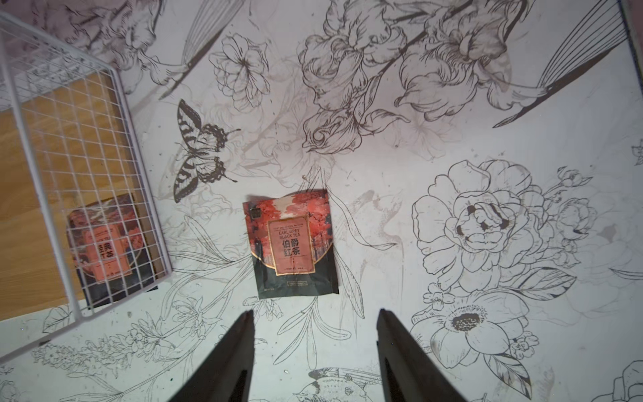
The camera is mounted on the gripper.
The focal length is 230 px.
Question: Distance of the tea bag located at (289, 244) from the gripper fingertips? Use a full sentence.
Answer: Measured from the fingertips, the tea bag is 115mm away.

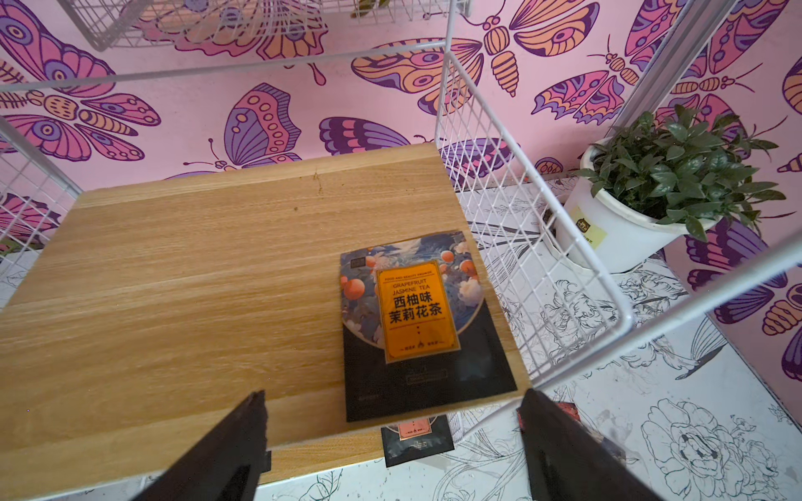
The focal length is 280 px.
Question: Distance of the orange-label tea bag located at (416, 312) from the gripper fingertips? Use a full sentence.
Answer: Measured from the fingertips, the orange-label tea bag located at (416, 312) is 61mm away.

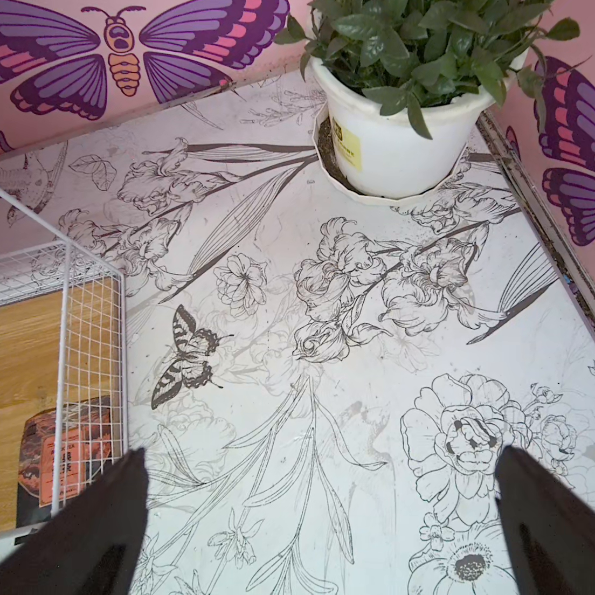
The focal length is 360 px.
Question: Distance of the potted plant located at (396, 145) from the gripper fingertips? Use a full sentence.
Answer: Measured from the fingertips, the potted plant located at (396, 145) is 250mm away.

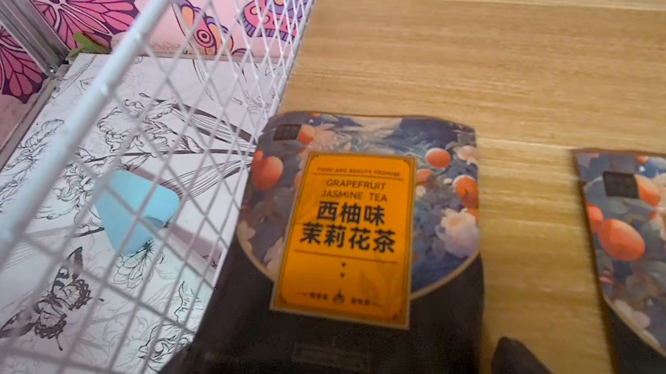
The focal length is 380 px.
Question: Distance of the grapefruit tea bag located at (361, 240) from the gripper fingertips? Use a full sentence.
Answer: Measured from the fingertips, the grapefruit tea bag located at (361, 240) is 33mm away.

